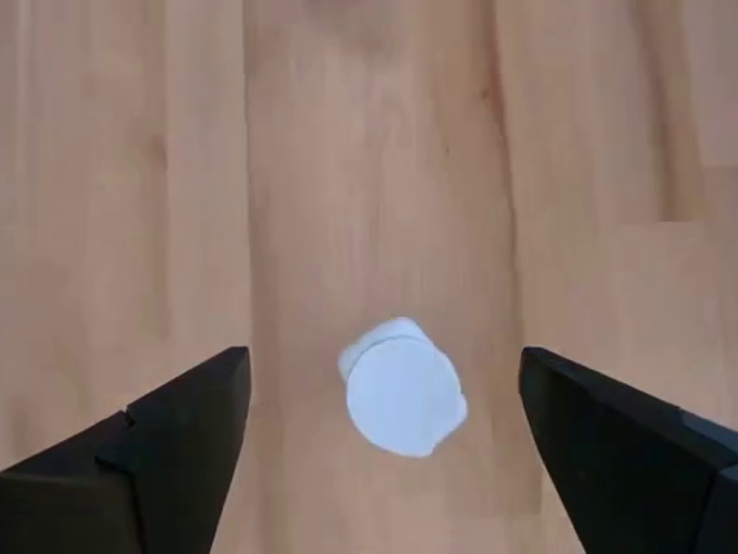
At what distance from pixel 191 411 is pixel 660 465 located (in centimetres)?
6.6

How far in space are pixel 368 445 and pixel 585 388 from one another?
0.180m

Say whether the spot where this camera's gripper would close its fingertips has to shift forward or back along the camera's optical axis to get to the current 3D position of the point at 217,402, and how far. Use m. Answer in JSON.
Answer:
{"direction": "back", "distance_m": 0.026}

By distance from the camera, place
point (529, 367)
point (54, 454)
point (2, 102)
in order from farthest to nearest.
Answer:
point (2, 102), point (529, 367), point (54, 454)

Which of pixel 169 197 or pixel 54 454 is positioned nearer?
pixel 54 454

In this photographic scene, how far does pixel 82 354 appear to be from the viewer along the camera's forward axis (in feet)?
0.853

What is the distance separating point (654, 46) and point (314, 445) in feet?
0.872

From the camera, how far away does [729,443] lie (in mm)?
66

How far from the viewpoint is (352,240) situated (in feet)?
0.849

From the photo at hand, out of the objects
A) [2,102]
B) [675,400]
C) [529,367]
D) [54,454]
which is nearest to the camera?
[54,454]

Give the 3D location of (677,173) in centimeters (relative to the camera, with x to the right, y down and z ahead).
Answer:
(15.2, -5.1, 25.4)

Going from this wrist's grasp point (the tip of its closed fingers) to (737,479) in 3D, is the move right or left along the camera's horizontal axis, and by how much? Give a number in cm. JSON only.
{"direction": "right", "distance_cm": 3.6}

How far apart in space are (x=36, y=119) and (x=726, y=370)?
0.385 metres

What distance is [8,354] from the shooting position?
262 mm

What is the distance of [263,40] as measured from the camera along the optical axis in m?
0.272

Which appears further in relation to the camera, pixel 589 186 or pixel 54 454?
pixel 589 186

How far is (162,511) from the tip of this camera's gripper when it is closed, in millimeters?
56

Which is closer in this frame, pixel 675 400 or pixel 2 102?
pixel 675 400

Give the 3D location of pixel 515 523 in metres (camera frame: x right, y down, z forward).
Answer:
(0.070, 0.119, 0.242)

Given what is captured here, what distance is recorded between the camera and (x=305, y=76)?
10.57 inches

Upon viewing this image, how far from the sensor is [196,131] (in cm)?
26.8

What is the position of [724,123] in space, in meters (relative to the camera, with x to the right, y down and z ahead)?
(0.176, -0.076, 0.255)

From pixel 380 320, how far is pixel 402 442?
9.4 centimetres

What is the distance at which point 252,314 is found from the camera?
0.845ft

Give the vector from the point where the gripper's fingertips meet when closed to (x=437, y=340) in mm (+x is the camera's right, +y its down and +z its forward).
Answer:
(29, 13, 143)

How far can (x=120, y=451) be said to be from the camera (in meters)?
0.060

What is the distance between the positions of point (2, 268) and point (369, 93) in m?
0.225
